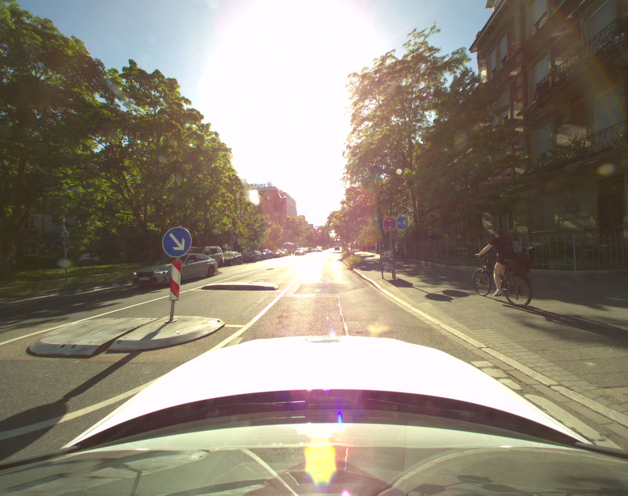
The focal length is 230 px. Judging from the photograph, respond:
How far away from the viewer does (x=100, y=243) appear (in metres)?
38.1

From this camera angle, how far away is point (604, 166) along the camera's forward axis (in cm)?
961

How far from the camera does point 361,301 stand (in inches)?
262

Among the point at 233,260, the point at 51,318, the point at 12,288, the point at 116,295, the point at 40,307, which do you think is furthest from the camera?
the point at 233,260

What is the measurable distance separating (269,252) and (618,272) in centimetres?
3395

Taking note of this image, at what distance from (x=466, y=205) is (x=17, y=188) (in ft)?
82.2

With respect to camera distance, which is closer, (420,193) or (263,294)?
(263,294)

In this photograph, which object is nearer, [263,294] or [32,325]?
[32,325]

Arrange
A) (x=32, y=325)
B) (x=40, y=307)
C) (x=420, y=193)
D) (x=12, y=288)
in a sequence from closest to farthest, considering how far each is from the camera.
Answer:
(x=32, y=325), (x=40, y=307), (x=12, y=288), (x=420, y=193)

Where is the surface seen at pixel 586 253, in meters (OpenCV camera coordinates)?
(10.30, 0.26, 9.02)

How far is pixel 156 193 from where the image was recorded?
15692 millimetres

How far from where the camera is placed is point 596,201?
1015cm

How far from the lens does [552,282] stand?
6.88m

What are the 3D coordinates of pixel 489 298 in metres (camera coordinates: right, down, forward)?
(4.18, 1.26, 5.73)

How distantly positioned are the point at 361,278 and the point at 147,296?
8.90 meters

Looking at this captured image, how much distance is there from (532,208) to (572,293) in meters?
10.4

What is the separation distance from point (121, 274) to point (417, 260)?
63.8 ft

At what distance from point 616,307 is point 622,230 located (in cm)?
805

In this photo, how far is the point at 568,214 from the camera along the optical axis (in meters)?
11.4

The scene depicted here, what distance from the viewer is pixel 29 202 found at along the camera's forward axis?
623 inches

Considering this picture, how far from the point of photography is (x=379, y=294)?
764 centimetres

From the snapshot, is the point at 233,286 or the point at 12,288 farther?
the point at 12,288

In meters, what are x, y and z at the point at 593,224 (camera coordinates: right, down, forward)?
(11.96, -0.93, 10.21)
